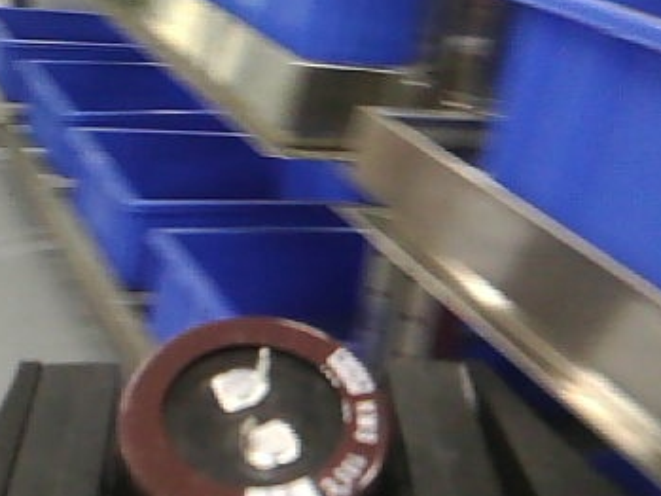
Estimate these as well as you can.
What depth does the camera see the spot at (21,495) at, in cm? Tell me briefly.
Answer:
Depth: 9.1 cm.
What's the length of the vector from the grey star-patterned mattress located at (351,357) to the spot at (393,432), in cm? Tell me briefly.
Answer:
I don't see the grey star-patterned mattress anywhere in the frame.
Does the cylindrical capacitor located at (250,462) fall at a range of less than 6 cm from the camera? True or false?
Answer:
False.
